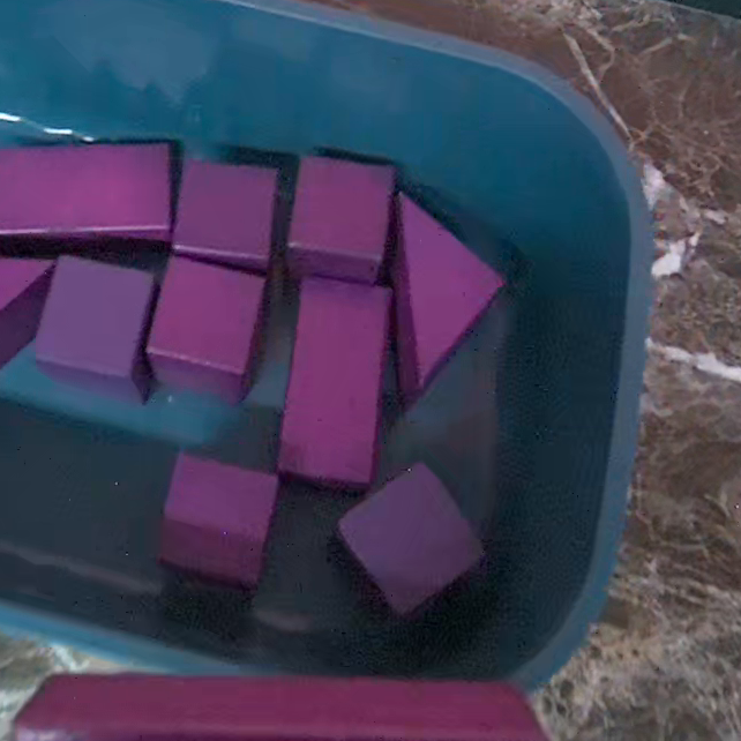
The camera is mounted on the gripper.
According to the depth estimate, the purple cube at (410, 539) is twenty-one centimetres from the camera.
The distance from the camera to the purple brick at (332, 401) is twenty-three centimetres.
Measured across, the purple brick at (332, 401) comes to three centimetres.
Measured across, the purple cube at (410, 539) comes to three centimetres.
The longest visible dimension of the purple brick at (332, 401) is six centimetres.
